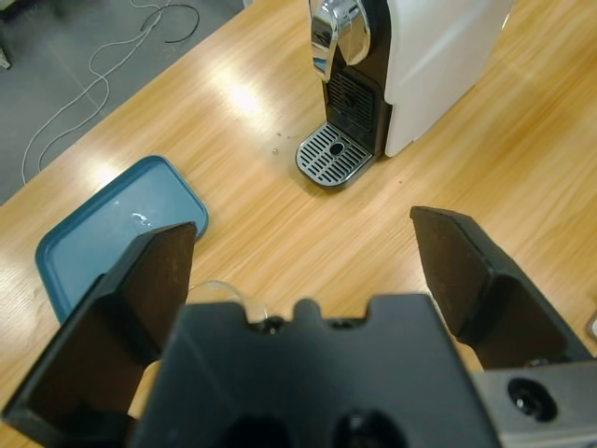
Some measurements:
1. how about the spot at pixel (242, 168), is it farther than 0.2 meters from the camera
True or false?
True
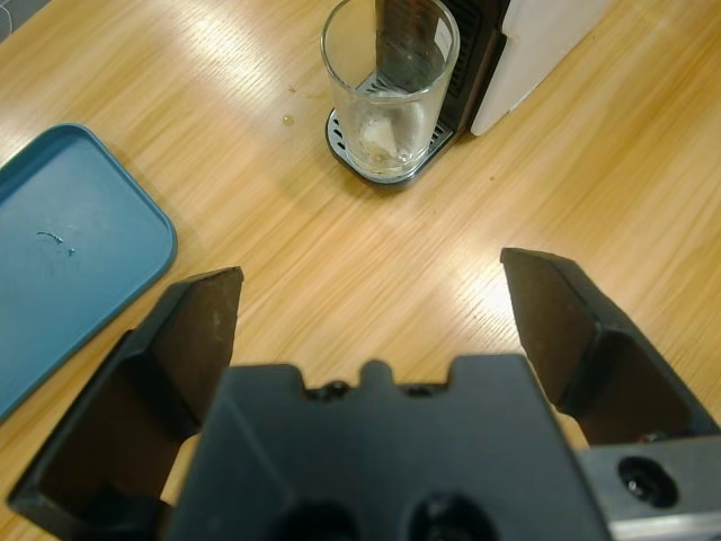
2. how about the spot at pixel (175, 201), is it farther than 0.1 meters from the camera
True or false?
True
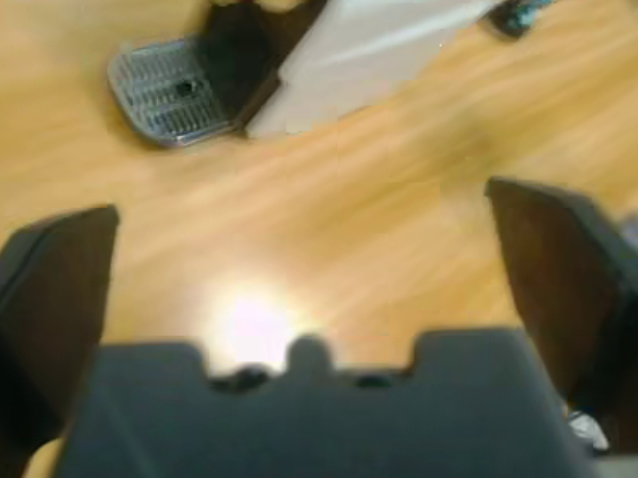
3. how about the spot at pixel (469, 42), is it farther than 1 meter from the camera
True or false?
False
